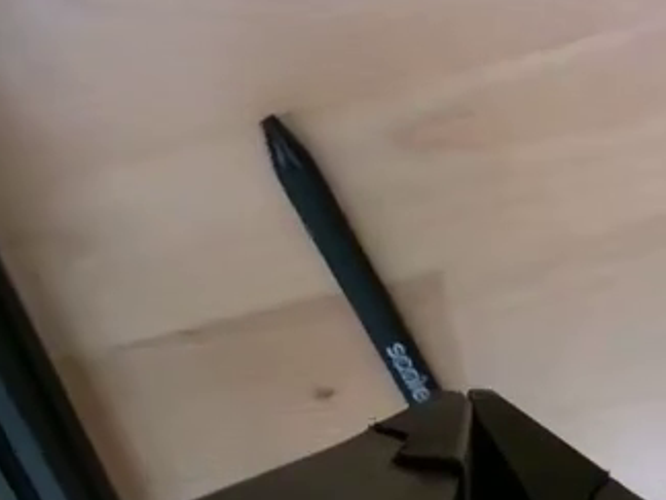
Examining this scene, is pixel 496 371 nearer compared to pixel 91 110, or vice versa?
pixel 91 110

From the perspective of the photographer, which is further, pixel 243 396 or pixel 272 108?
pixel 243 396

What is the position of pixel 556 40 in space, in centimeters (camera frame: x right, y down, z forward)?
(5.2, -4.8, 15.4)

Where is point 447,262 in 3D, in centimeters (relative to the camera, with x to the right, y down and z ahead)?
(3.0, 0.3, 17.4)

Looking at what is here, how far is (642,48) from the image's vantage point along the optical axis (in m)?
0.154

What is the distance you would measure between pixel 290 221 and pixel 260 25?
1.82 inches

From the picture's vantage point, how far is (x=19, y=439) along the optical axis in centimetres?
17.7

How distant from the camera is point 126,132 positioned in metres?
0.165

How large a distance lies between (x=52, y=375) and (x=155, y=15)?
9.9cm

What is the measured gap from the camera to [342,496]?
0.213 ft

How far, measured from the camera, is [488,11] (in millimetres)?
152

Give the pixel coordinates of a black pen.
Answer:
(342, 280)

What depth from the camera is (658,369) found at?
0.183 meters

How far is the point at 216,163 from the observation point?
166mm

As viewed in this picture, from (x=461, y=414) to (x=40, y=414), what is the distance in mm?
132

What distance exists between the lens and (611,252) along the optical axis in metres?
0.171

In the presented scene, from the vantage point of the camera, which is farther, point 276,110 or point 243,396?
point 243,396

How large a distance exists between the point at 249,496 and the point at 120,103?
0.122m
